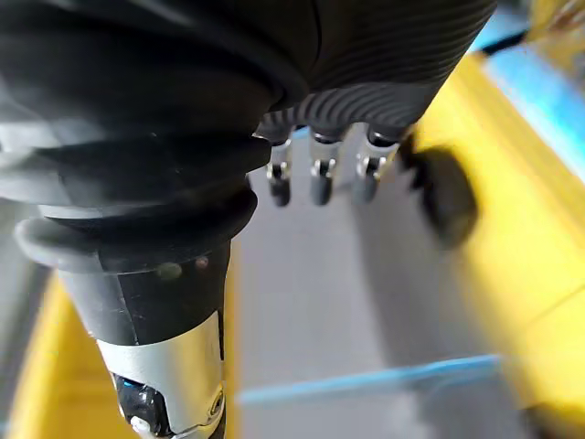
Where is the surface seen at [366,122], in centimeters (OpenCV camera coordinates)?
(2.8, -3.7, 9.4)

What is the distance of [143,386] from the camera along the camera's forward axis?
6.8cm

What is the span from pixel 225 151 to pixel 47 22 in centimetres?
2.9

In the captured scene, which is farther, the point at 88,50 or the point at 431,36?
the point at 431,36

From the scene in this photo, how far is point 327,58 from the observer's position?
0.200 feet

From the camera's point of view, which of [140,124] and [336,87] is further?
[336,87]

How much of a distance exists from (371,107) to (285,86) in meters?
0.038

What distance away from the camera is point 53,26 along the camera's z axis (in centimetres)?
3.4

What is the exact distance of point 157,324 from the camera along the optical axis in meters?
0.064

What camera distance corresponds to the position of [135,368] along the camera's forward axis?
0.218ft

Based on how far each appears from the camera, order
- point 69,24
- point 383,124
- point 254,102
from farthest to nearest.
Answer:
point 383,124 → point 254,102 → point 69,24

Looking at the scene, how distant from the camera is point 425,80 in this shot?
74 mm

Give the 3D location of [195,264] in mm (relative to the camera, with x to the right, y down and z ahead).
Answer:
(-20, 8, 63)

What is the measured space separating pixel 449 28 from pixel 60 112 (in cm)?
7.7

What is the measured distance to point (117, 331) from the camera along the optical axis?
0.063 meters

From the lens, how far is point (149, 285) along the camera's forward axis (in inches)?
2.33

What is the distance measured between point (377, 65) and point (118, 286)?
0.255ft

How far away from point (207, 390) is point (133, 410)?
1.8 centimetres

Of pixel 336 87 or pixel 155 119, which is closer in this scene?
pixel 155 119

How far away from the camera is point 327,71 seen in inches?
2.57

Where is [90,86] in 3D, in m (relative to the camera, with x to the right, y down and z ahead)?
(-0.027, -0.020, 0.038)

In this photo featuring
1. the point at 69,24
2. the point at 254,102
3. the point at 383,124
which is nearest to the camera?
the point at 69,24
